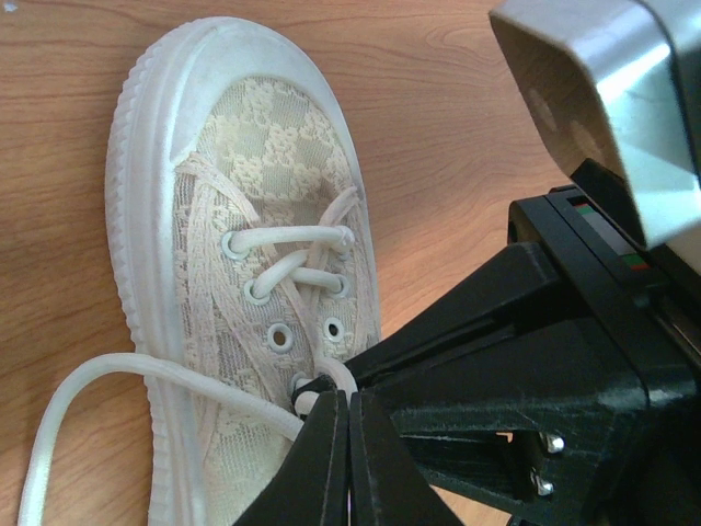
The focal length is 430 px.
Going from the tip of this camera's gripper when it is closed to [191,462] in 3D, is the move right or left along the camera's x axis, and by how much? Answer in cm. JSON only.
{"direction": "left", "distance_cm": 4.2}

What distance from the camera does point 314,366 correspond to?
0.135 meters

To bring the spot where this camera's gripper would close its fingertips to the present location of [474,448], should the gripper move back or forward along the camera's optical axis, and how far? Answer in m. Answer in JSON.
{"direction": "forward", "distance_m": 0.025}

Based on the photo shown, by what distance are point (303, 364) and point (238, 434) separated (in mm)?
28

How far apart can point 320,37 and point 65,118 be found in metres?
0.150

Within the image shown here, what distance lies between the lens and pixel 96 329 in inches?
5.63

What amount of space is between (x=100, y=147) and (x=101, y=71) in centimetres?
3.1

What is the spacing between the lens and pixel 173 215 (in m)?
0.123

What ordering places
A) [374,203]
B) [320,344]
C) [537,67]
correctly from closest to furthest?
1. [537,67]
2. [320,344]
3. [374,203]

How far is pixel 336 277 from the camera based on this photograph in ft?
0.489

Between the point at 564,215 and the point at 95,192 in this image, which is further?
the point at 95,192

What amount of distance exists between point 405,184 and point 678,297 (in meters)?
0.191

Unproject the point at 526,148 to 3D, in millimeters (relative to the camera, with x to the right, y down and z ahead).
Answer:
(170, -111, 403)

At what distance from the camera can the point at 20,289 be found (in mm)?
132

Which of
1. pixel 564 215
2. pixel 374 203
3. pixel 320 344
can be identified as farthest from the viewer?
pixel 374 203

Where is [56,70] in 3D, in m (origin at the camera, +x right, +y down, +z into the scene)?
(-0.103, -0.069, 0.151)

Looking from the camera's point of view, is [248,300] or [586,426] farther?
[248,300]

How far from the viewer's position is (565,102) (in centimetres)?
7.1

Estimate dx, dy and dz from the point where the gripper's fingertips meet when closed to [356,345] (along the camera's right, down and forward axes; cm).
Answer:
(0.3, -0.6, 5.7)

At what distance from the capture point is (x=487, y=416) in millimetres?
90

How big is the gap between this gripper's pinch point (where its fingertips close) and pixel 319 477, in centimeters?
3.5

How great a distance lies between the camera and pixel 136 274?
128 mm

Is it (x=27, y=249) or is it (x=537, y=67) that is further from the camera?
(x=27, y=249)

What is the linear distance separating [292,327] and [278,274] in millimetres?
17

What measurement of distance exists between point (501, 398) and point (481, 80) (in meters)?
0.350

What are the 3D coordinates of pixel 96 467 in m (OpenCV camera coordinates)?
(-0.080, 0.064, 0.135)

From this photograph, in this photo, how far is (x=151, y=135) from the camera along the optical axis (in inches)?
5.03
